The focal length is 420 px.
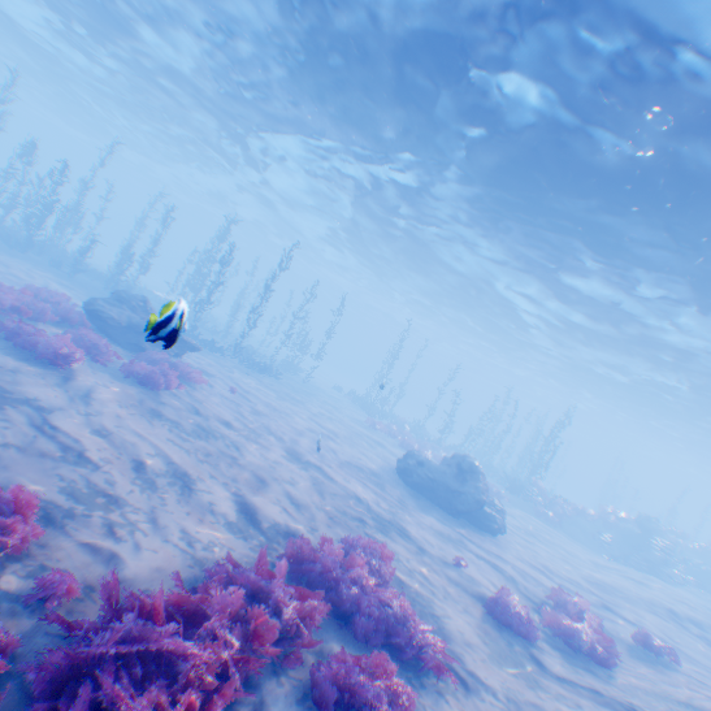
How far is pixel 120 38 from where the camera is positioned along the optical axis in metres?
23.0

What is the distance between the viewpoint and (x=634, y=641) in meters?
11.2

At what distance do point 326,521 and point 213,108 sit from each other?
25.6 meters

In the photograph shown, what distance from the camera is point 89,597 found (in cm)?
460

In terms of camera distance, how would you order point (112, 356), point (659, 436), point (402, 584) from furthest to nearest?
point (659, 436), point (112, 356), point (402, 584)

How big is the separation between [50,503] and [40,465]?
98 centimetres

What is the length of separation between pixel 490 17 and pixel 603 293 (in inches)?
604

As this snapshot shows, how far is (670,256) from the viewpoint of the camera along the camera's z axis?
50.7ft

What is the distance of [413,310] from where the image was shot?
178 feet

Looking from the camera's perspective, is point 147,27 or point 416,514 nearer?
point 416,514

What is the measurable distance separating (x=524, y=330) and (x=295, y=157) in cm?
2332

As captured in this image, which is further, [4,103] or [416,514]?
[4,103]

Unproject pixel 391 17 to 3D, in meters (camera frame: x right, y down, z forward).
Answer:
(1.07, -9.65, 12.02)

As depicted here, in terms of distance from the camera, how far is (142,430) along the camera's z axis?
30.7 feet

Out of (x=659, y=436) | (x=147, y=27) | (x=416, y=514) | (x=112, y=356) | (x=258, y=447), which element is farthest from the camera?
(x=659, y=436)

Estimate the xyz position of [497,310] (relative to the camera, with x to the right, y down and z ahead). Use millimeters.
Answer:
(11881, -3743, 34323)

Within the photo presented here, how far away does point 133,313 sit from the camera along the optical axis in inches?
642

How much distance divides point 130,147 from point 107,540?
185 ft

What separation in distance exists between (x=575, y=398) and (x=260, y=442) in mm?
52922

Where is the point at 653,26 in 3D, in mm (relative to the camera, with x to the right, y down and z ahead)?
(6244, -6868, 8580)

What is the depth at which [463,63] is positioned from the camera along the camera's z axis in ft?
39.9

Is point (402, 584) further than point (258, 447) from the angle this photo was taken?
No

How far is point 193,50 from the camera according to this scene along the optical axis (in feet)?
65.6
